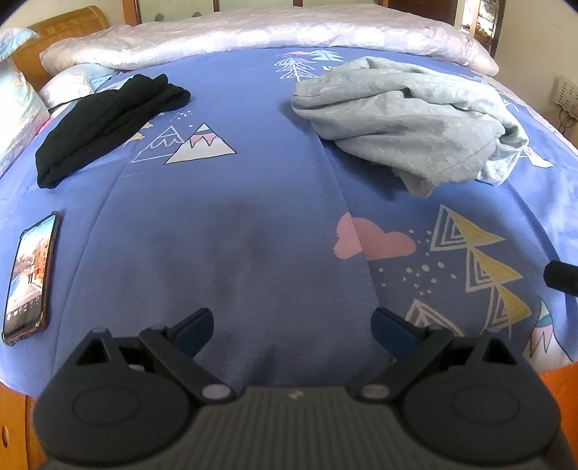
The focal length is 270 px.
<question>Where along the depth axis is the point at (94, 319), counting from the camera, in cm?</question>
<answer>The point at (94, 319) sits 15.7 cm from the camera.</answer>
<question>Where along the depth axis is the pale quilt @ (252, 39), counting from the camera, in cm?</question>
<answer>The pale quilt @ (252, 39) sits 63.7 cm from the camera.</answer>
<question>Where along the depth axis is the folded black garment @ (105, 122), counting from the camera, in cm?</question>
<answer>The folded black garment @ (105, 122) sits 31.2 cm from the camera.</answer>
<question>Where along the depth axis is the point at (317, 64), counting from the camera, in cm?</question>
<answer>The point at (317, 64) sits 53.3 cm from the camera.</answer>
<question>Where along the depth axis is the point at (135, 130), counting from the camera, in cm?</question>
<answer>The point at (135, 130) sits 33.8 cm from the camera.</answer>
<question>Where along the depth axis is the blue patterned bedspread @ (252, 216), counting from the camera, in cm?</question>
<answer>The blue patterned bedspread @ (252, 216) sits 22.0 cm from the camera.</answer>
